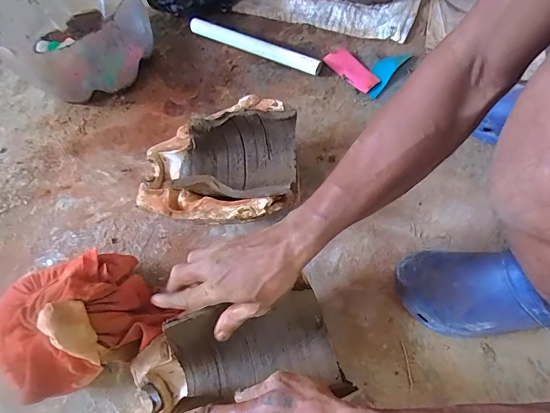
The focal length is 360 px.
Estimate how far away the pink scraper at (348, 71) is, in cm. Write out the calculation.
Edge pixels: (330, 52), (372, 89)
Physical span ≈ 10.2 cm
Span in the image = √((372 − 330)² + (89 − 52)²) = 56 px
Distance from the camera = focal length × physical span / span in the image = 360 × 10.2 / 56 = 65.6 cm
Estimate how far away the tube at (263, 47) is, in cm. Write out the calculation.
Edge pixels: (189, 23), (321, 69)
Physical span ≈ 26.1 cm
Span in the image = √((321 − 189)² + (69 − 23)²) = 140 px
Distance from the camera = focal length × physical span / span in the image = 360 × 26.1 / 140 = 67.1 cm
